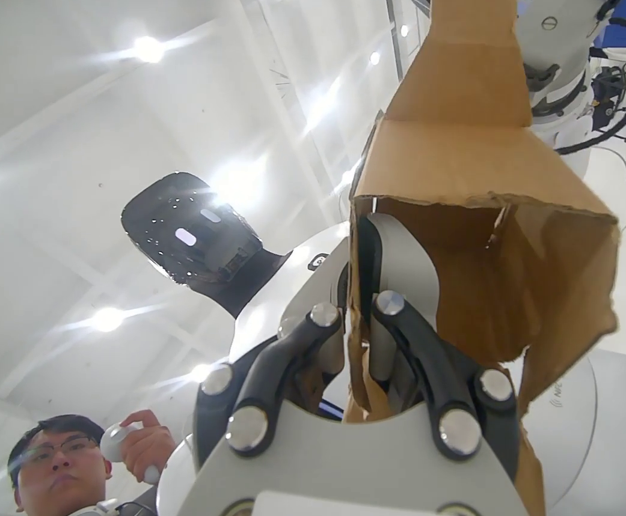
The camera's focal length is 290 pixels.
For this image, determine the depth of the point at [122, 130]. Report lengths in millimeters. 3001 millimeters
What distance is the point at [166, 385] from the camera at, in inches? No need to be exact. 157 inches
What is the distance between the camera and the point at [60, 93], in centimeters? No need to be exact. 263 centimeters
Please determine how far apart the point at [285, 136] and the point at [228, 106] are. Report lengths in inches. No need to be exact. 33 inches
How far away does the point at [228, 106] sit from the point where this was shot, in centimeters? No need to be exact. 342 centimeters
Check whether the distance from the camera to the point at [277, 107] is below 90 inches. No
